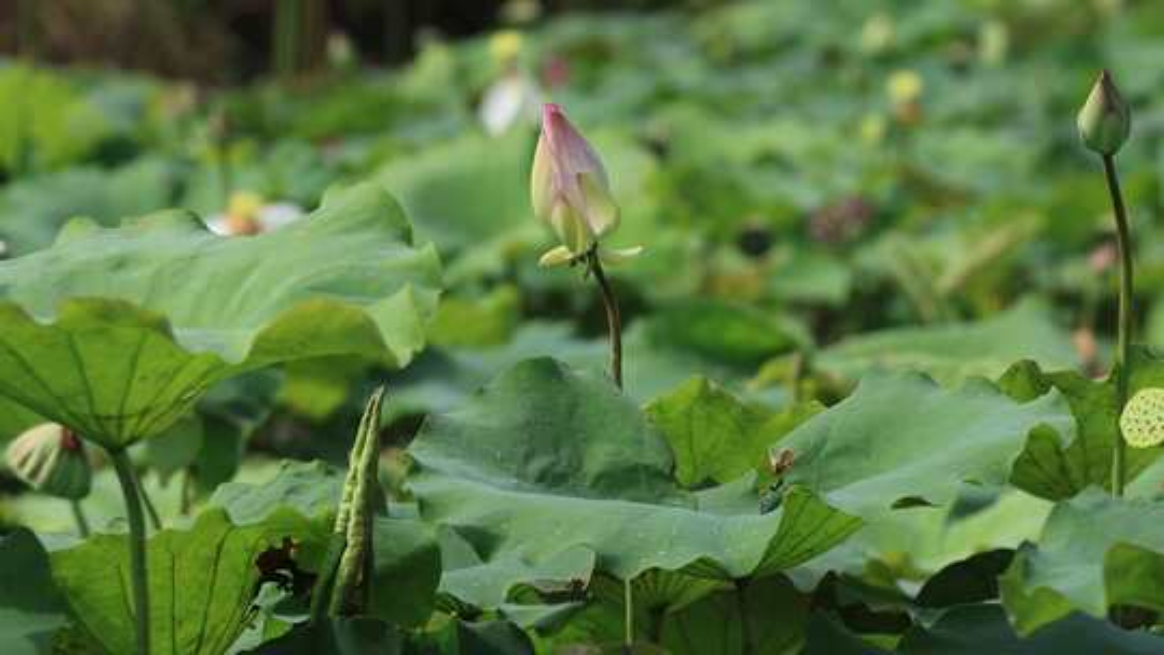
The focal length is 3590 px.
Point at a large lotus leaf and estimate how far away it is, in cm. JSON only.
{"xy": [596, 485], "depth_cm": 245.1}
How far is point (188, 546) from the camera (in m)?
2.377
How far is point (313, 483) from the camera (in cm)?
255.0
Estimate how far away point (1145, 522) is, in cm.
226.5
